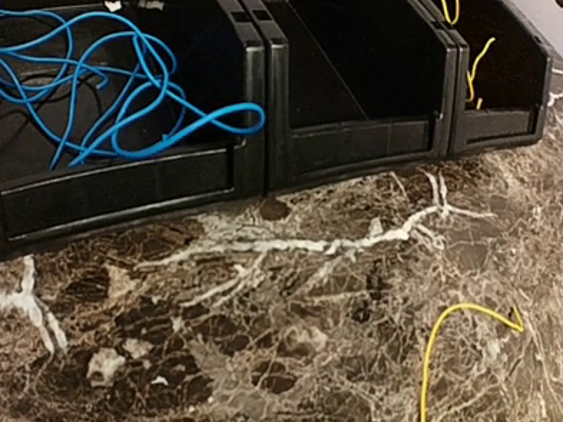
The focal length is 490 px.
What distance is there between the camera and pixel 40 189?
15.7cm

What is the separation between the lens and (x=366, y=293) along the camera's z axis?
0.24 meters

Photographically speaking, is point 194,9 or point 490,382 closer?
point 194,9

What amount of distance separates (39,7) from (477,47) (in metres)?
0.31

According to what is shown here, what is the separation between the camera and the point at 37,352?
168 mm

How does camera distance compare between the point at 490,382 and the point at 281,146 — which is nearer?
the point at 281,146

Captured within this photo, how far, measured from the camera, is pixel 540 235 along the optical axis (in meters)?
0.32

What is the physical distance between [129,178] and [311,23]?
0.687 feet

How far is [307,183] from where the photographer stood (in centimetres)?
22.1

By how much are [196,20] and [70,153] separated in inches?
3.31

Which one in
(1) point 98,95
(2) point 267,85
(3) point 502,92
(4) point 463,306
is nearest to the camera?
(2) point 267,85

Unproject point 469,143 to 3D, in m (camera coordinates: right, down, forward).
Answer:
(0.112, -0.041, 0.279)

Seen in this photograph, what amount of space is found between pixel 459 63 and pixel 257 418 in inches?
8.13

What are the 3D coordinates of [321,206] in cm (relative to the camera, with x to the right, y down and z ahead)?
(2.1, -0.2, 25.6)

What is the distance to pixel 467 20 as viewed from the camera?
0.35 metres

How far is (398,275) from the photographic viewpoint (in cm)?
25.2

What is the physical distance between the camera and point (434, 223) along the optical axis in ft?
0.93
